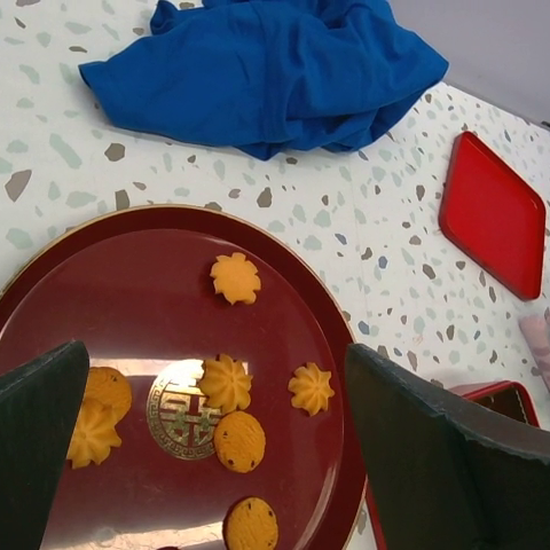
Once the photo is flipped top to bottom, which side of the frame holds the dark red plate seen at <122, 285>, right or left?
left

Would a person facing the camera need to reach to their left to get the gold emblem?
no

